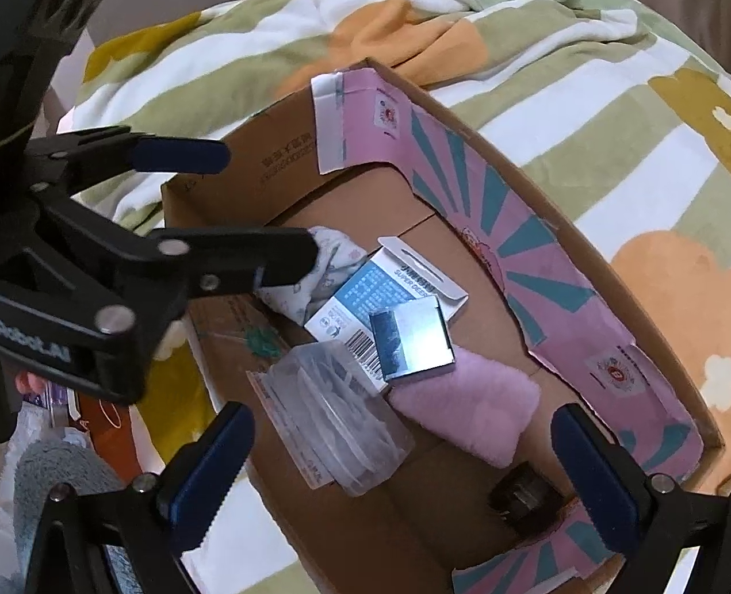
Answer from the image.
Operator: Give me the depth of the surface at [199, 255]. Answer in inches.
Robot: 3.2
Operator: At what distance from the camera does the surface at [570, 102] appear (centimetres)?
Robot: 29.6
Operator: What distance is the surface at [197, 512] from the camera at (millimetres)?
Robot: 68
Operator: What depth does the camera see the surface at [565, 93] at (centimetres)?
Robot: 30.1
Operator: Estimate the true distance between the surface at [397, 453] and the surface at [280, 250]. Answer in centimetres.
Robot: 12.7
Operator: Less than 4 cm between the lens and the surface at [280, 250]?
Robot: nope
